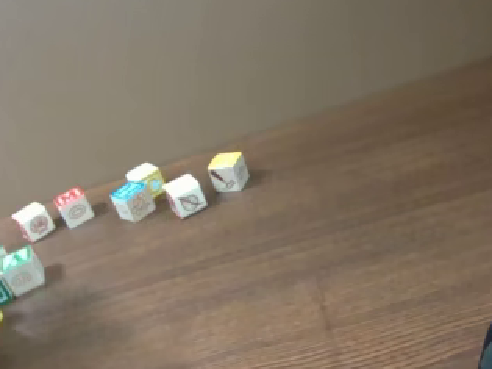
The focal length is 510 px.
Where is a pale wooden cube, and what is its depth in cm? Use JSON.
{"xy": [186, 199], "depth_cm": 50.6}
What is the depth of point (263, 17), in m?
0.579
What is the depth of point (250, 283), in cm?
39.3
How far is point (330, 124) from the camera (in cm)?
59.8
